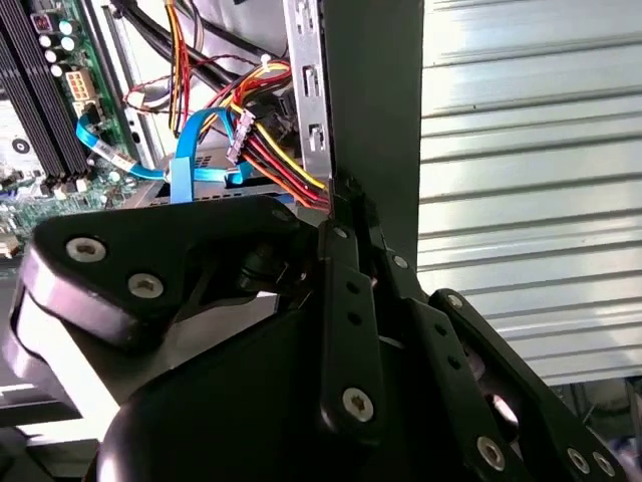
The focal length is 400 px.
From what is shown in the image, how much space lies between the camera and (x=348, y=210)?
0.477 ft

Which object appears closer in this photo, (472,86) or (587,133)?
(472,86)

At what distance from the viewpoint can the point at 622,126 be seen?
0.34 m

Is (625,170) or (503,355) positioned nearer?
(503,355)

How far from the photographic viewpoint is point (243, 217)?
0.346 ft

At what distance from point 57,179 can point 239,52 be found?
0.579 feet

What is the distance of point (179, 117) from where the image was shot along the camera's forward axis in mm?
254

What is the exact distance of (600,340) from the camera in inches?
18.82

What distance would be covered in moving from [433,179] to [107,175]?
11.06 inches

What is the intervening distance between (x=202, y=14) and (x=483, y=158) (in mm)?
257

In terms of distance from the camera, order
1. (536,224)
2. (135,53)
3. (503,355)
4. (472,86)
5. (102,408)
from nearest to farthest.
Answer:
(102,408), (503,355), (135,53), (472,86), (536,224)

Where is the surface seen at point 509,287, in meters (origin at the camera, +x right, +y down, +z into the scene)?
(0.207, 0.053, 0.431)

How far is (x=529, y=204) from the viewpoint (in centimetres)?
38.0

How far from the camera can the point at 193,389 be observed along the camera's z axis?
63 mm

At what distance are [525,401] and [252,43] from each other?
0.29 m

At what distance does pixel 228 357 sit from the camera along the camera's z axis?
0.07 m

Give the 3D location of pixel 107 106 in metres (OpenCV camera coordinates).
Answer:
(-0.160, -0.100, 0.297)

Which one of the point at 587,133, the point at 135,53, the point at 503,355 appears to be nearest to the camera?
the point at 503,355

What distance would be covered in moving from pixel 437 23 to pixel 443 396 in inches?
11.65

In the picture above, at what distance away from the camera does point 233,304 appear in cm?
10.8

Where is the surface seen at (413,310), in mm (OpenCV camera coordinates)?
(24, 18, 101)

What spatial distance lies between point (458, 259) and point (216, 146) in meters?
0.26

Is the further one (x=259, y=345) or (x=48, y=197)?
(x=48, y=197)
